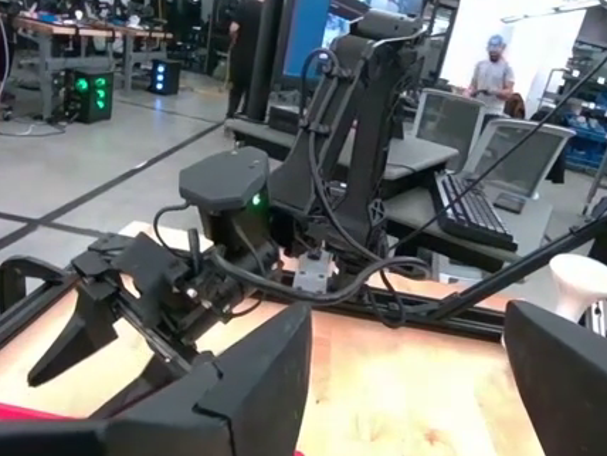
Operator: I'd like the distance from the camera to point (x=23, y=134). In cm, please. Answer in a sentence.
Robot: The camera is separated from point (x=23, y=134) by 391.7cm.
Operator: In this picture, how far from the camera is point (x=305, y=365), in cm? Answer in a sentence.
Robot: From where the picture was taken, point (x=305, y=365) is about 9.7cm away.
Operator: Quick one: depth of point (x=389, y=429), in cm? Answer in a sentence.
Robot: The distance from the camera to point (x=389, y=429) is 48.1cm.
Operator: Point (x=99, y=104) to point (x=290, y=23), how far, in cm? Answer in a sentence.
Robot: Measured in 3D, the distance from point (x=99, y=104) to point (x=290, y=23) is 413.7cm.
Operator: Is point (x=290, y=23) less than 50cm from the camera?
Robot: No.
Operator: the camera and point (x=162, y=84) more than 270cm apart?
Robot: Yes.
